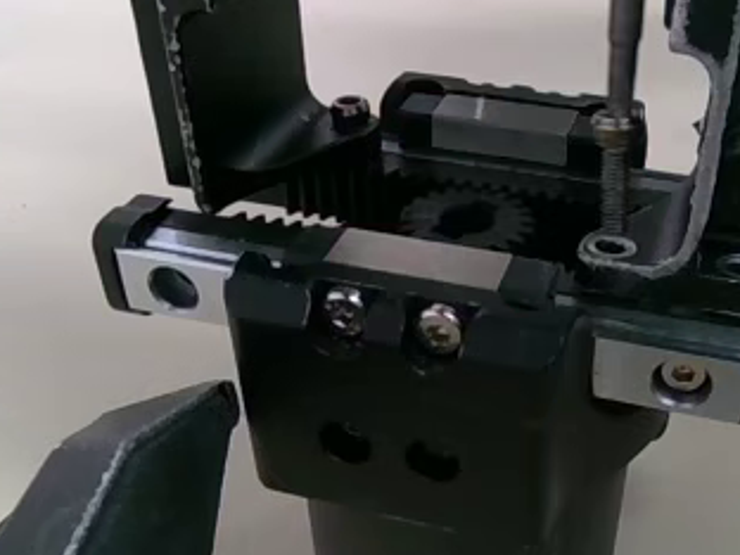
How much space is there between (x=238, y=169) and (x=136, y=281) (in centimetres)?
1.8

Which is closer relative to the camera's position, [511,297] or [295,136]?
[511,297]

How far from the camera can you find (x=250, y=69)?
11.4cm

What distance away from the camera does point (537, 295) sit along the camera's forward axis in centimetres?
8.8

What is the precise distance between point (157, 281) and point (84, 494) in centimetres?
4.4

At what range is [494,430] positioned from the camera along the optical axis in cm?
8.9

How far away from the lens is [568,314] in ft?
0.284

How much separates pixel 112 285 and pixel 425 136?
0.044 metres

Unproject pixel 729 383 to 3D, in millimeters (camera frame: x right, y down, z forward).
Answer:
(35, 10, 87)

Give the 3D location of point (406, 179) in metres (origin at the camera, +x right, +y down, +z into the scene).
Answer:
(0.005, -0.013, 0.124)

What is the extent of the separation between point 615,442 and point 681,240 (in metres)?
0.026

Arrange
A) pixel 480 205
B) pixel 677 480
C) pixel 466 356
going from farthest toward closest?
pixel 677 480, pixel 480 205, pixel 466 356

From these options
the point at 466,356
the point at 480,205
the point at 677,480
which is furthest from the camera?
the point at 677,480

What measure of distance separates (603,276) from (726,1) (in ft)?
0.095

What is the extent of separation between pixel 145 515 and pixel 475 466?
34 mm

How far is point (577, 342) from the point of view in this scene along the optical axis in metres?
0.086

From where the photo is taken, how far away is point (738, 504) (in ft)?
0.487

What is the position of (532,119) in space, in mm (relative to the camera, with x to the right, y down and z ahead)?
(21, -20, 121)

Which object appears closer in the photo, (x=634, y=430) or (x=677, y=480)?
(x=634, y=430)

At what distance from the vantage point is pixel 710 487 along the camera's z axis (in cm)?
15.2

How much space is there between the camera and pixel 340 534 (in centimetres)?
12.2

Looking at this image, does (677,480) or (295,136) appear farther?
(677,480)

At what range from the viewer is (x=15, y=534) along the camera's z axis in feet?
0.220
